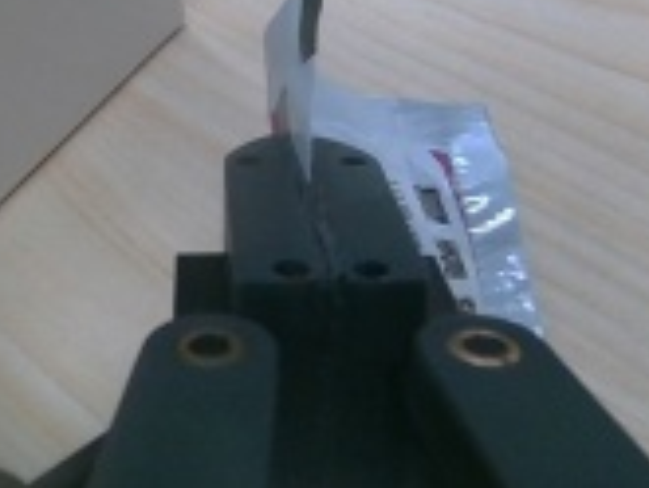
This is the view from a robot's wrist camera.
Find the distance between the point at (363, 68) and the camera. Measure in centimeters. 19.5
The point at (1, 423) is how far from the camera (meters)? 0.153
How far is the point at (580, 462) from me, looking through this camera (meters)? 0.062
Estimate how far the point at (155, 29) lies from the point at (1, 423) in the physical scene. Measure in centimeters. 9.4
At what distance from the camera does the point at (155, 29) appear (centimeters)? 19.3
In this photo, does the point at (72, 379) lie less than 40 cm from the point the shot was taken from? Yes
